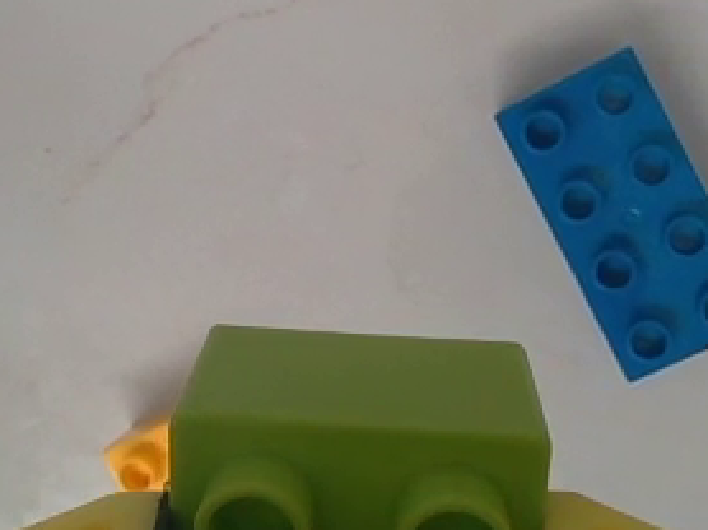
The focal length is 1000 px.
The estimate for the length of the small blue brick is six centimetres.
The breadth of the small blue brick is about three centimetres.
